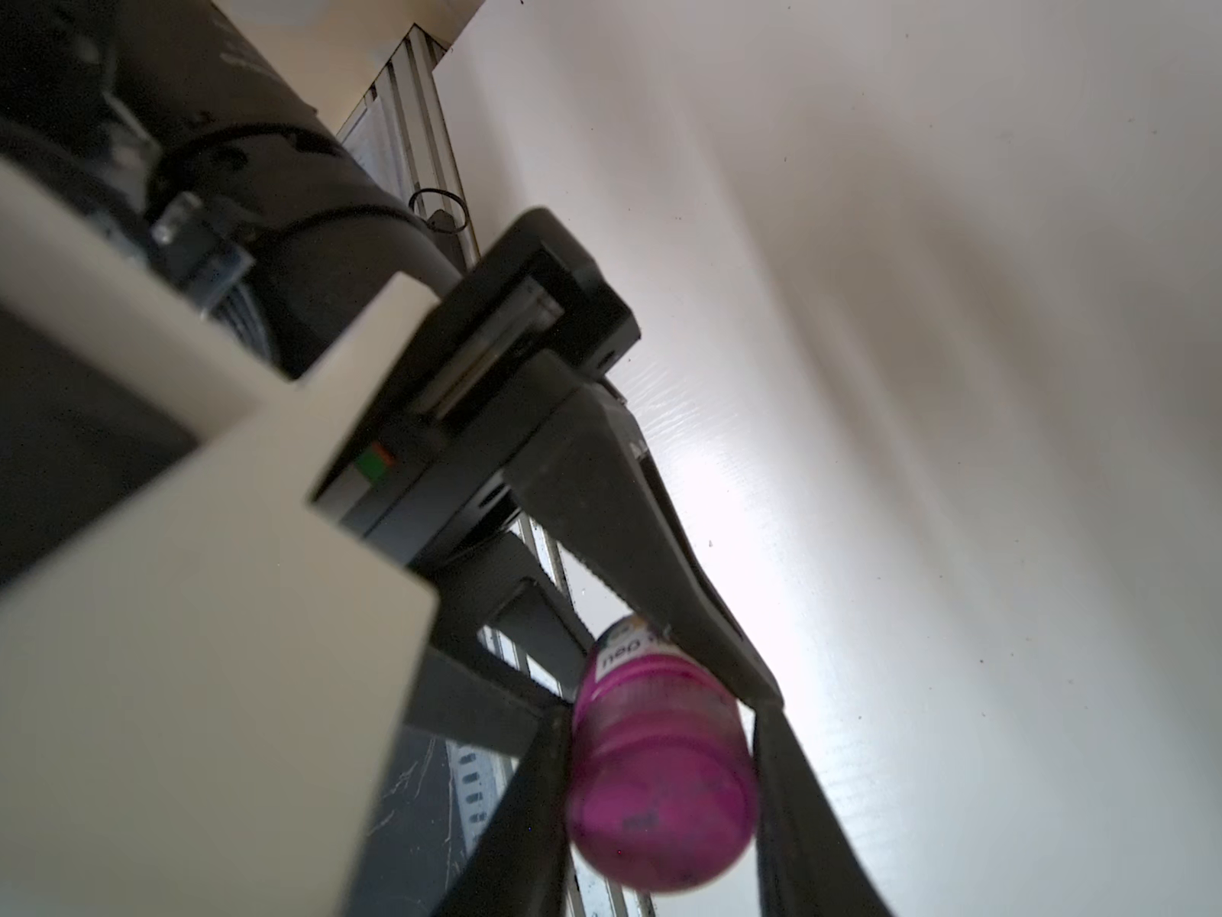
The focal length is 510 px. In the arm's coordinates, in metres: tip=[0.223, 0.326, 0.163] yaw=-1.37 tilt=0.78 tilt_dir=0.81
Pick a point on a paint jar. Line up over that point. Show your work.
Paint jar: pixel (664, 785)
Spot straight below the gripper: (657, 744)
Offset right in the image: about 0.007 m
Offset up in the image: about -0.001 m
Image right, in the arm's axes = (cos(yaw), sin(yaw)) = (cos(-1.37), sin(-1.37)) = (0.199, -0.980)
Image up, in the arm's axes = (-sin(yaw), cos(yaw)) = (0.980, 0.199)
Move = offset right * image right + offset up * image up = 0.007 * (0.199, -0.980) + (-0.001) * (0.980, 0.199) = (0.000, -0.007) m
Target = tip + move = (0.223, 0.326) + (0.000, -0.007) = (0.223, 0.319) m
Distance to move = sqrt(0.000^2 + (-0.007)^2) = 0.007 m
Lined up before moving (within 0.02 m)? 0.007 < 0.02, so yes
